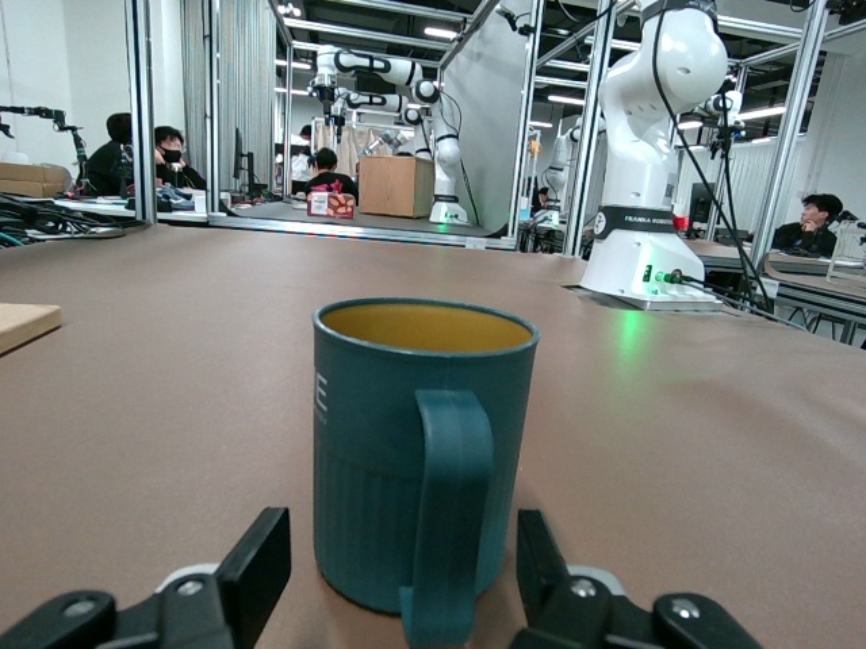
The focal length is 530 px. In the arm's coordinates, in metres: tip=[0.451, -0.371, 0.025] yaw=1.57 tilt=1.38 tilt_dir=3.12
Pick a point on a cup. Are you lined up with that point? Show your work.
Cup: pixel (391, 459)
Where the gripper would land if lowered vertically: (404, 528)
Error right in the image ≈ -0.005 m
Error up in the image ≈ -0.003 m
Image right, in the arm's axes = (cos(yaw), sin(yaw)) = (cos(1.57), sin(1.57)) = (0.001, 1.000)
Image up, in the arm's axes = (-sin(yaw), cos(yaw)) = (-1.000, 0.001)
Move = error right × image right + error up × image up = -0.005 × (0.001, 1.000) + (-0.003) × (-1.000, 0.001) = (0.003, -0.005) m
Target = tip + move = (0.451, -0.371) + (0.003, -0.005) = (0.454, -0.376) m
Distance to move = √(0.003² + (-0.005)²) = 0.006 m
Lined up (within 0.02 m)? 0.006 < 0.02, so yes
